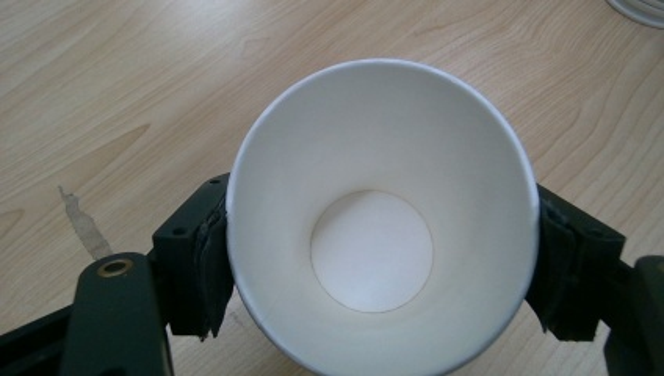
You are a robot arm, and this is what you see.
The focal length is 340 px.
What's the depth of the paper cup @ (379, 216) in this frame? 14.9 centimeters
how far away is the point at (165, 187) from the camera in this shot 16.9 centimeters
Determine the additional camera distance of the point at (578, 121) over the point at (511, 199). 9.6 centimeters
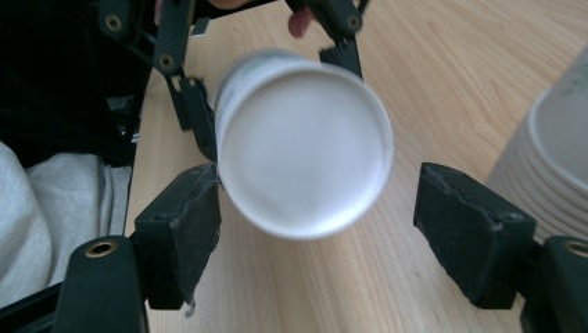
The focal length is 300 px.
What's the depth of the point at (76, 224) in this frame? 23.5 centimeters
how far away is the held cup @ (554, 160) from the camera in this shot 11.2 centimeters
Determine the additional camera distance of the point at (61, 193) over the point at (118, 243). 18.3 centimeters
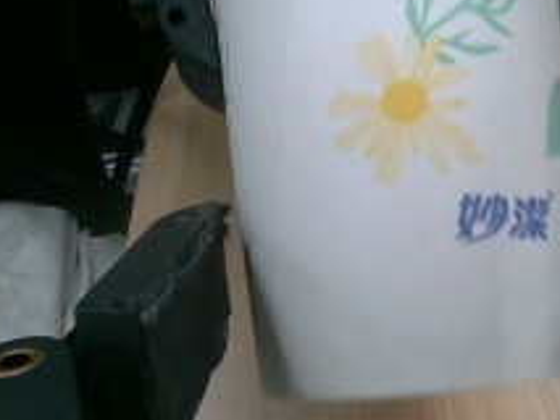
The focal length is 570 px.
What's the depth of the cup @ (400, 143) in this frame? 7.6 centimeters
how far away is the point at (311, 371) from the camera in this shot 8.1 centimeters
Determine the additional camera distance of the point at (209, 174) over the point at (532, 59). 25.6 centimeters
